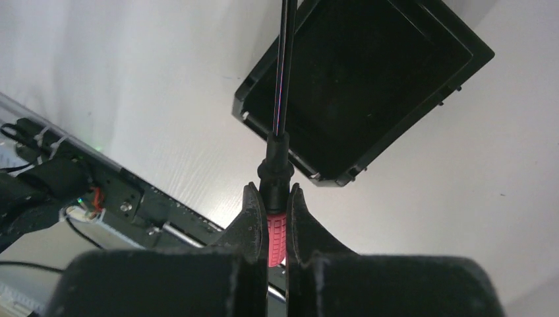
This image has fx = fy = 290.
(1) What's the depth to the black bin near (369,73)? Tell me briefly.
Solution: 25.6 cm, roughly.
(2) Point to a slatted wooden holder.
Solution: No slatted wooden holder in view, so I can't say.
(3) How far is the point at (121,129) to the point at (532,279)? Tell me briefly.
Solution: roughly 53.2 cm
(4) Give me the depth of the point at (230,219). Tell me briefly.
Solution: It's about 38.9 cm away.
